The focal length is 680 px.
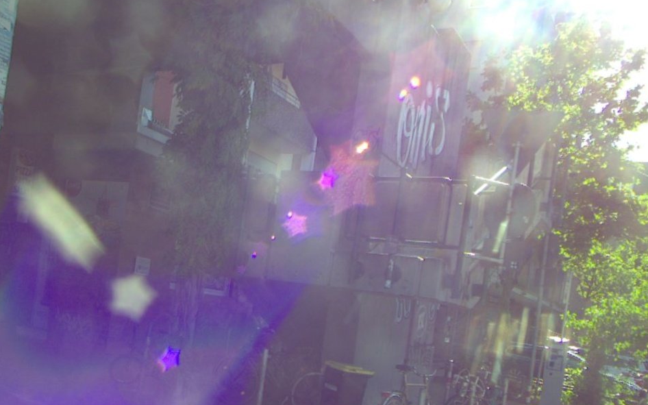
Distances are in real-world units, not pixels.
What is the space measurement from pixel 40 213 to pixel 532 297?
2992cm

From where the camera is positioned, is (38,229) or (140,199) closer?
(140,199)

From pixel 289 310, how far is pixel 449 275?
340 centimetres

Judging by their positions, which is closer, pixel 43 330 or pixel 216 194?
pixel 216 194

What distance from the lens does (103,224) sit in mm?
11640

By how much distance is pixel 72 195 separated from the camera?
477 inches

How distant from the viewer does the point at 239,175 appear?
8.19m

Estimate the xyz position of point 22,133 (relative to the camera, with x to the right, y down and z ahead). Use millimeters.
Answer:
(-5986, -1356, 13029)

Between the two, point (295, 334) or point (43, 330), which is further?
point (43, 330)

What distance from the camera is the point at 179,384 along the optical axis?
24.7 feet

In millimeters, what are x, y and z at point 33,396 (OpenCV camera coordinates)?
(-3396, 2167, 7339)

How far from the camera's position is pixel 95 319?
1138 centimetres

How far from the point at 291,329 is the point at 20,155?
617 cm

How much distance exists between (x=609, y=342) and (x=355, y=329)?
10.3 metres

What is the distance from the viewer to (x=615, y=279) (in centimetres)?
3165

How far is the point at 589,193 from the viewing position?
1696cm

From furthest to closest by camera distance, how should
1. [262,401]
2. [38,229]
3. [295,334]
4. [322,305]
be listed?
[38,229] > [295,334] > [322,305] > [262,401]

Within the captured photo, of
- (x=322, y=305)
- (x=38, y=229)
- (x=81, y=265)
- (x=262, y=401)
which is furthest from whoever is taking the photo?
(x=38, y=229)

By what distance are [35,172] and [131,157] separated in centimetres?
283

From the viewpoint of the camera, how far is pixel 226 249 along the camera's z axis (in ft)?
26.1

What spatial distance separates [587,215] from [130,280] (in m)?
10.7

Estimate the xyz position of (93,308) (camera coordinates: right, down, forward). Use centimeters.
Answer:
(-408, 177, 1143)

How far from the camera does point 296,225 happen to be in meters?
8.26
